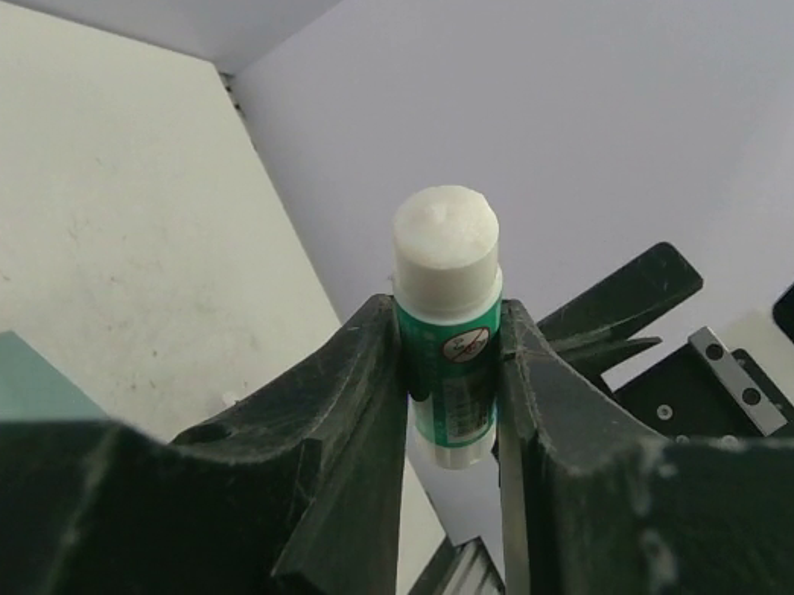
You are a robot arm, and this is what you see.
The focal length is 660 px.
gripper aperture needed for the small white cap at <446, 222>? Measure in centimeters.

1.6 cm

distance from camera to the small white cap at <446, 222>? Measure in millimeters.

105 mm

